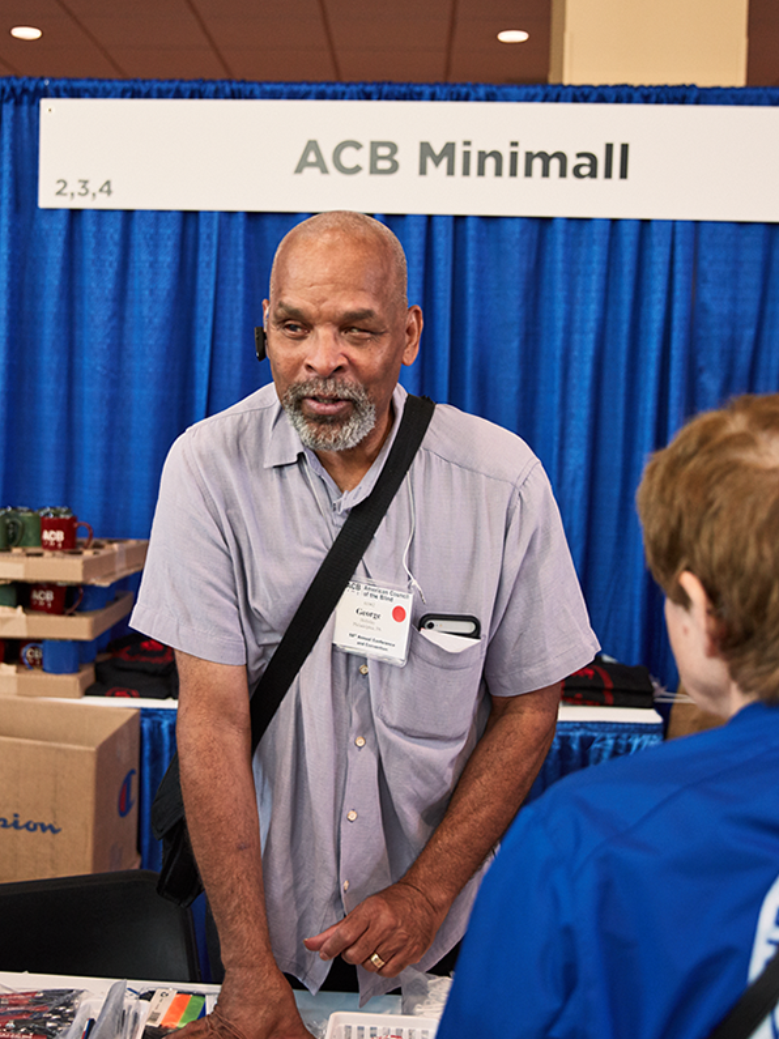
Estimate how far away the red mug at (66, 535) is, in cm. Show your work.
Endpoints: (41, 533), (92, 533)
Real size ≈ 14.8 cm
Size in pixels = 92 - 41 = 51 px
Focal length ≈ 1020 px
Depth = focal length * real size / size in pixels = 1020 * 14.8 / 51 = 296.0 cm
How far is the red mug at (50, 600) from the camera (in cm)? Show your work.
Endpoints: (19, 594), (82, 599)
Real size ≈ 18.3 cm
Size in pixels = sqrt((82 - 19)^2 + (599 - 594)^2) = 63 px
Depth = focal length * real size / size in pixels = 1020 * 18.3 / 63 = 296.3 cm
